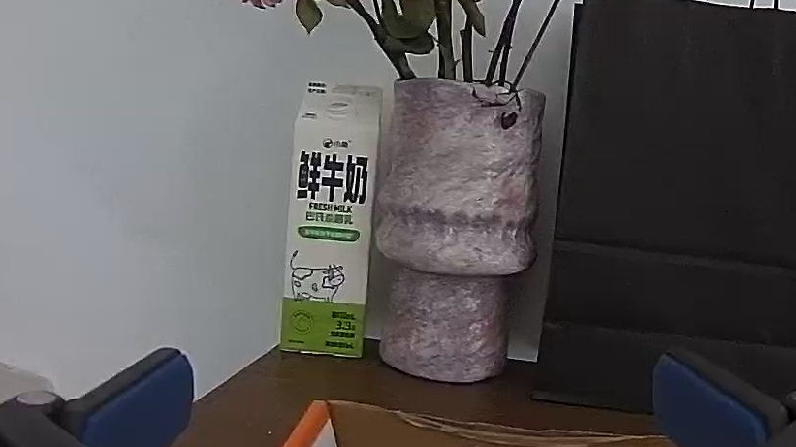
Prompt: If I pad the canvas so the black paper bag located at x=713, y=215 ends up centred, which side needs the extra padding, right or left?
Response: right

Prompt: Which half, top or bottom, does the black paper bag located at x=713, y=215 occupy after the frame is given a three-quarter turn clockwise?
Response: top

